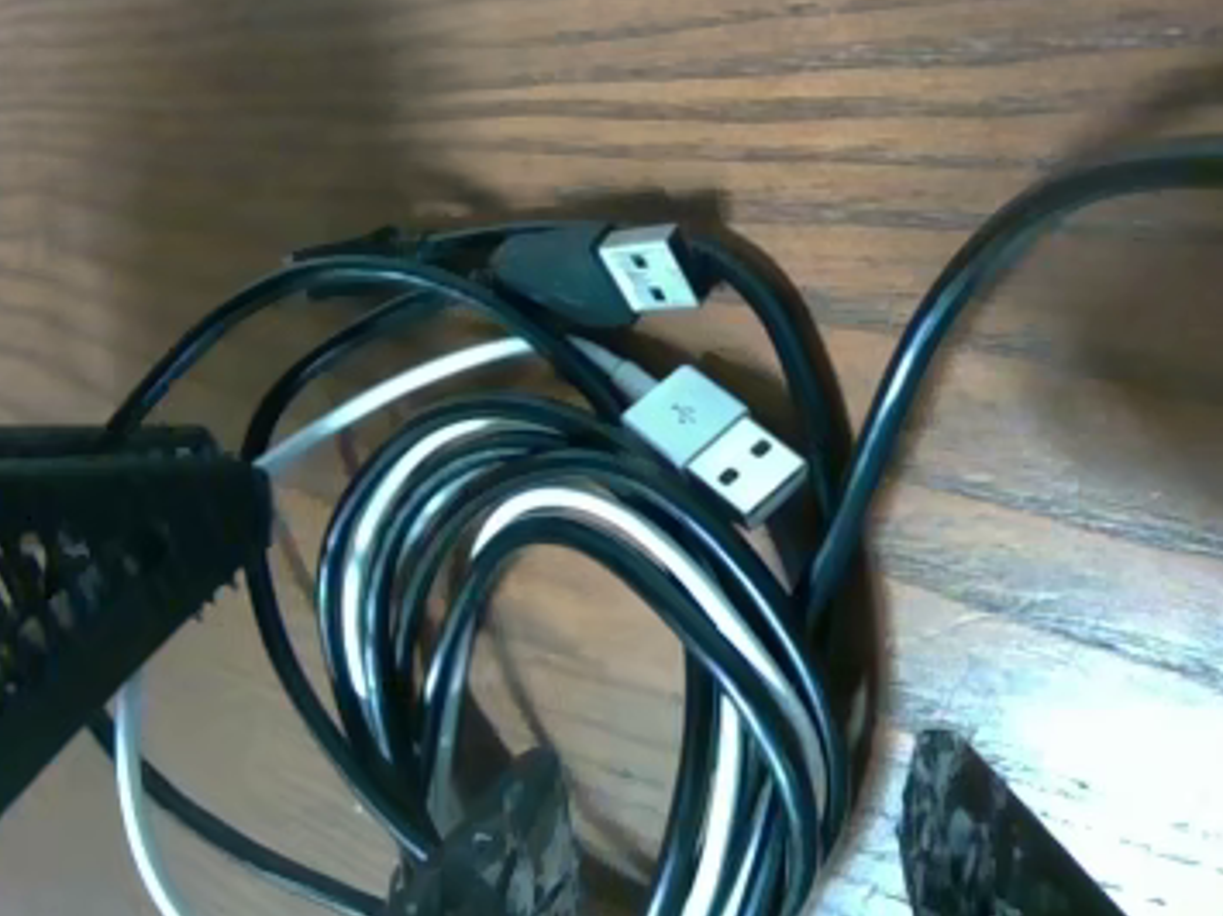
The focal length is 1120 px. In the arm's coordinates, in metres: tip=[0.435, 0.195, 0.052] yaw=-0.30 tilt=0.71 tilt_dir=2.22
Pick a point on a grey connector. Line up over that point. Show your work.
Grey connector: pixel (687, 418)
Spot straight below the gripper: (982, 699)
Offset right in the image ≈ -0.040 m
Offset up in the image ≈ 0.036 m
Image right, in the arm's axes = (cos(yaw), sin(yaw)) = (cos(-0.30), sin(-0.30)) = (0.955, -0.296)
Image up, in the arm's axes = (-sin(yaw), cos(yaw)) = (0.296, 0.955)
Move = offset right · image right + offset up · image up = -0.040 · (0.955, -0.296) + 0.036 · (0.296, 0.955) = (-0.028, 0.046) m
New position = tip + move = (0.435, 0.195) + (-0.028, 0.046) = (0.407, 0.241) m
Length of the move = √((-0.028)² + 0.046²) = 0.054 m
Already lined up (within 0.02 m)? 0.054 ≥ 0.02, so no
